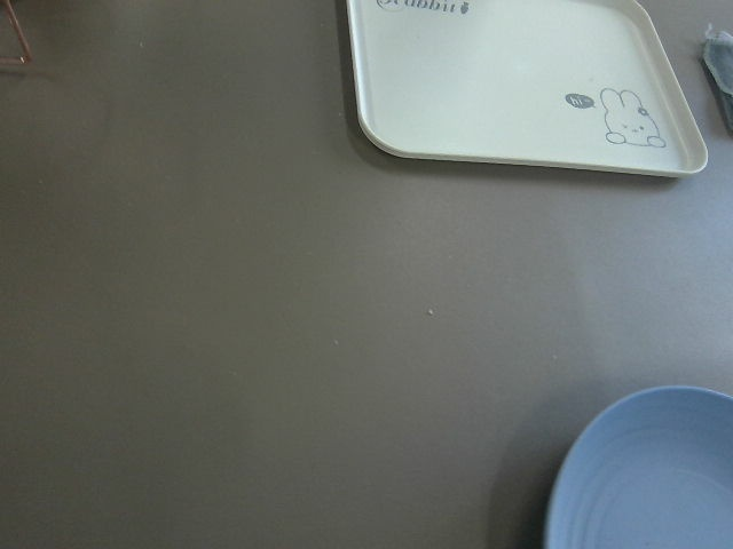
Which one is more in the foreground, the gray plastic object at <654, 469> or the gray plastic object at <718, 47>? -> The gray plastic object at <654, 469>.
